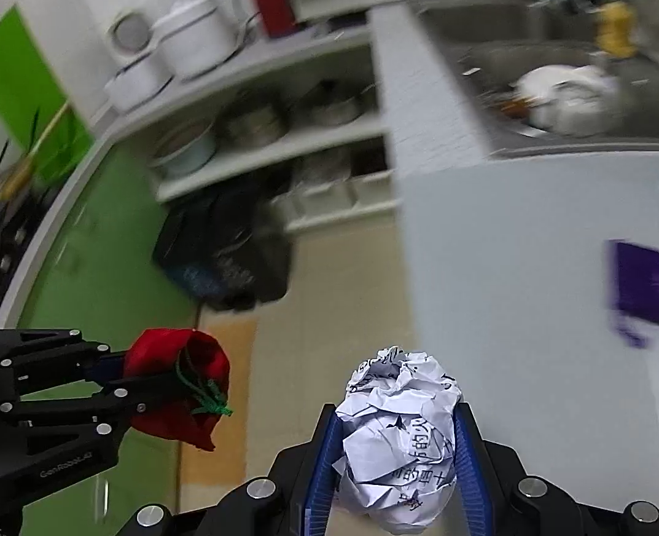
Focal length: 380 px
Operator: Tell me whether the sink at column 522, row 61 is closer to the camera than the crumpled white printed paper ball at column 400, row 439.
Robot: no
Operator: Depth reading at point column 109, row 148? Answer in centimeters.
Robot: 107.9
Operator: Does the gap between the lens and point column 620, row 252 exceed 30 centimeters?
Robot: no
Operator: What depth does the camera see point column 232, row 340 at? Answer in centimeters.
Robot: 136.8
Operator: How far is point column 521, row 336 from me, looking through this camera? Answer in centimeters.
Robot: 20.5
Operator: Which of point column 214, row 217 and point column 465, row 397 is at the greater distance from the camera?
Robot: point column 214, row 217
